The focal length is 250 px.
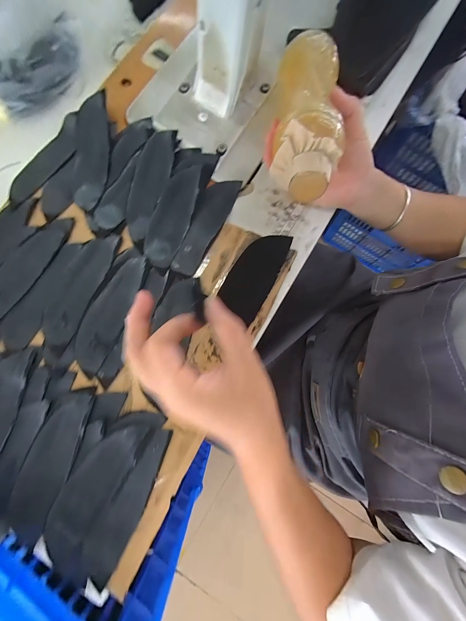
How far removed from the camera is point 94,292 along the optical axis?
0.944ft

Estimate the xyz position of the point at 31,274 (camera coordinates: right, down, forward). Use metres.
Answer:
(-0.238, -0.043, 0.291)

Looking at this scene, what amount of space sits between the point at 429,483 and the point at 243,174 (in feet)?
1.174

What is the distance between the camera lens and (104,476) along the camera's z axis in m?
0.249

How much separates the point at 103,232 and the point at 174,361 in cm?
22.6

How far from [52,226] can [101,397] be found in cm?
21.6

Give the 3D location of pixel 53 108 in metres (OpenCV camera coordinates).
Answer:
(-0.247, -0.277, 0.337)

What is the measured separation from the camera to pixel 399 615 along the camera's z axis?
163 mm

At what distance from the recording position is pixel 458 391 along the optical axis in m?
0.187

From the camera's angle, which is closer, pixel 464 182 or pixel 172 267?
pixel 172 267

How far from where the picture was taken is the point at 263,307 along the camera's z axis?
28.6cm

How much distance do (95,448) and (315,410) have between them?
30.8cm

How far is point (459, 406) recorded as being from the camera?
0.600ft

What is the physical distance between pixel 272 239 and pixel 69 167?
0.894ft

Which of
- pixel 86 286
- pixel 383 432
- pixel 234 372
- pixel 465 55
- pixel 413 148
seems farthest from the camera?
pixel 413 148

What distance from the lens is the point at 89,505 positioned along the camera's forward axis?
0.246 meters

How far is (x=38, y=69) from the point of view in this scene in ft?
1.085

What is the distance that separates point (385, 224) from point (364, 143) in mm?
106

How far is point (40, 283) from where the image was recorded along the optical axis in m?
0.290

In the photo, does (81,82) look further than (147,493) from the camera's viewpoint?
Yes

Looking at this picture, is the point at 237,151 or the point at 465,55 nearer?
the point at 237,151

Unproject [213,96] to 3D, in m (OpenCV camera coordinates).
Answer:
(-0.024, -0.266, 0.306)

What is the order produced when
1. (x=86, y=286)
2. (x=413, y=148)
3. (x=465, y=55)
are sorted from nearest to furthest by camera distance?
(x=86, y=286), (x=465, y=55), (x=413, y=148)
